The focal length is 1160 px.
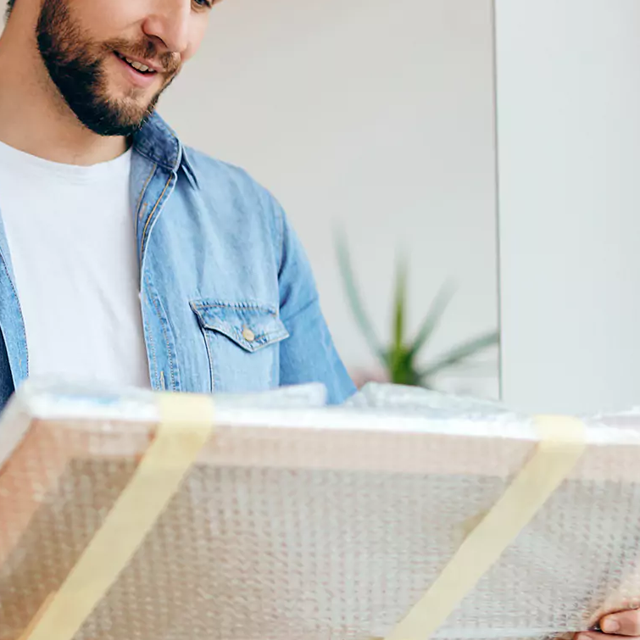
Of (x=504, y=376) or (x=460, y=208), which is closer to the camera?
(x=504, y=376)

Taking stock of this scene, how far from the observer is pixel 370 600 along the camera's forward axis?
2.07 ft

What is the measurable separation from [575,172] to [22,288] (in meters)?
0.67

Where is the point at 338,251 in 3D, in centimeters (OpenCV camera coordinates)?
(4, -15, 247)

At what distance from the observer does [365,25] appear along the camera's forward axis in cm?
251

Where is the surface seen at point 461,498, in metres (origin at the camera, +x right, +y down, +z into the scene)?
(0.07, 0.09, 0.58)

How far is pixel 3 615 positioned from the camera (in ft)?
1.89

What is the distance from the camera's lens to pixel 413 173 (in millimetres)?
2497

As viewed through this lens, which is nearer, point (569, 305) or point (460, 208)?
point (569, 305)

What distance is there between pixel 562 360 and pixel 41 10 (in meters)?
0.71

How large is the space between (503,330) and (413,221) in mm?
1125

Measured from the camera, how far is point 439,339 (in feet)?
8.13

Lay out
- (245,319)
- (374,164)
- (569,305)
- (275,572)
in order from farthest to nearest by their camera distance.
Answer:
(374,164), (569,305), (245,319), (275,572)

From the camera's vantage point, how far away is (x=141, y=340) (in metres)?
1.10

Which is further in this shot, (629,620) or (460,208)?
(460,208)

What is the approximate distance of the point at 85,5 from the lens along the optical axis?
1139mm

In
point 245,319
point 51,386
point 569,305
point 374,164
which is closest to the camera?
point 51,386

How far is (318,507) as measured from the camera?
22.2 inches

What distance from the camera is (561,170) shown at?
138 cm

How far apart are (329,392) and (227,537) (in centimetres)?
70

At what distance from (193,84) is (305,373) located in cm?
135

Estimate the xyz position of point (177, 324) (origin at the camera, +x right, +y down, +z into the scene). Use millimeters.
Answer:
(-138, 4, 1114)

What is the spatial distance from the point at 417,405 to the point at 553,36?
93cm
